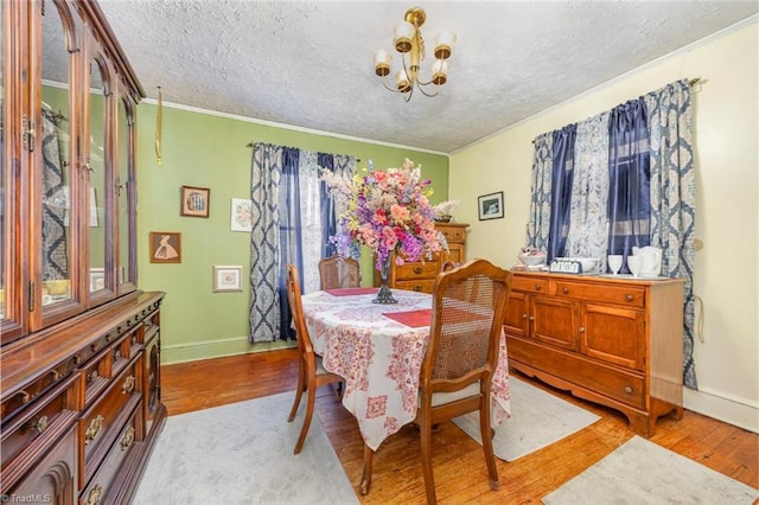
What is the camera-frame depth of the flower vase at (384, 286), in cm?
201.4
